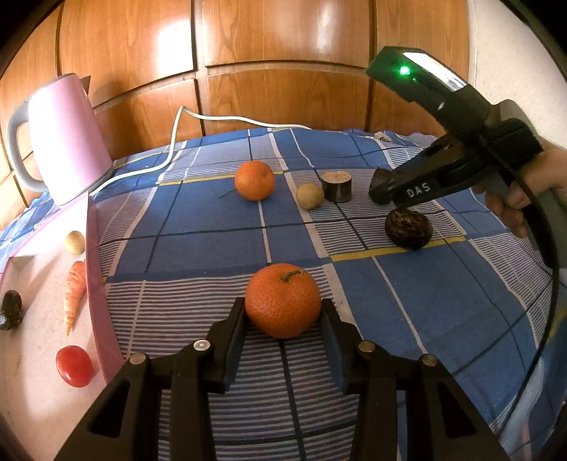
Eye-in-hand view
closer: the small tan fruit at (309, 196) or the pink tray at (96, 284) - The pink tray
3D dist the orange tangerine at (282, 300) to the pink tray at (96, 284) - 14.9cm
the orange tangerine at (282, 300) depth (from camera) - 9.4cm
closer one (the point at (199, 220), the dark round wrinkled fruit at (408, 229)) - The dark round wrinkled fruit at (408, 229)
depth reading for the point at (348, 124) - 44.8cm
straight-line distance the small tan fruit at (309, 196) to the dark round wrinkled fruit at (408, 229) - 9.4cm
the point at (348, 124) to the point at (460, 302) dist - 47.2cm
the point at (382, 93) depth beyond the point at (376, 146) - 8.7cm
